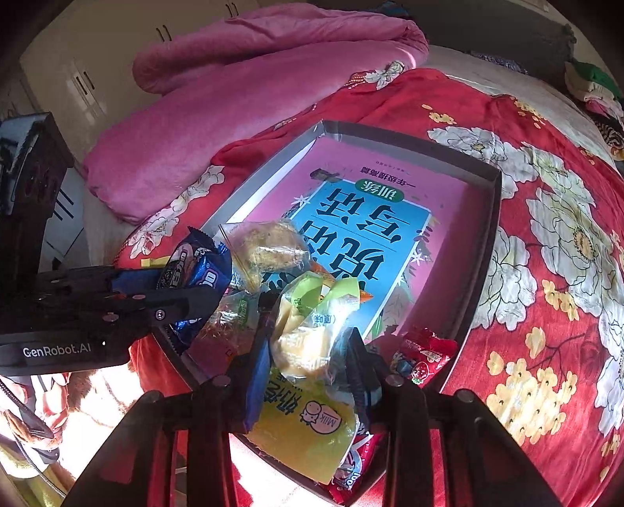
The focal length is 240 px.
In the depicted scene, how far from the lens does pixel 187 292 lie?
0.12 metres

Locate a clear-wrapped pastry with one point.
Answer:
[270,244]

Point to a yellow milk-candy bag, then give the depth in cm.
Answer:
(308,430), 8.3 cm

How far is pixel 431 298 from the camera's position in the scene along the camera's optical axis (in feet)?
0.52

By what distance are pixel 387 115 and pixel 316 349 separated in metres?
0.35

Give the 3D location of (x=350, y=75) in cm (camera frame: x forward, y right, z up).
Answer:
(40.0, 8.0, 37.4)

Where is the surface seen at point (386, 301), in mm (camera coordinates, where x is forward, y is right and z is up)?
(165, 54, -34)

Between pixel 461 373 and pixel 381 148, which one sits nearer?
pixel 461 373

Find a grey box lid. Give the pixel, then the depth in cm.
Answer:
(486, 233), 16.4 cm

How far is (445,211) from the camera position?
19.6cm

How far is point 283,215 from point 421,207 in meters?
0.13

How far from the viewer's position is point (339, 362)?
3.97 inches

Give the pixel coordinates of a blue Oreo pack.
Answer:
(194, 268)

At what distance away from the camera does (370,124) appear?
0.30 meters

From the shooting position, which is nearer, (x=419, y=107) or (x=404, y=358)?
(x=404, y=358)

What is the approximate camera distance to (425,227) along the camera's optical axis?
0.19 meters

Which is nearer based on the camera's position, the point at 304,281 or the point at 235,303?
the point at 304,281

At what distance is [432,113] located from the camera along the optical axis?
299 millimetres

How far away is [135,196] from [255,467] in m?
0.36

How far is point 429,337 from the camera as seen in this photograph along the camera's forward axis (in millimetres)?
126

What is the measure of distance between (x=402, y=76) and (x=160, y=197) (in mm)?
545
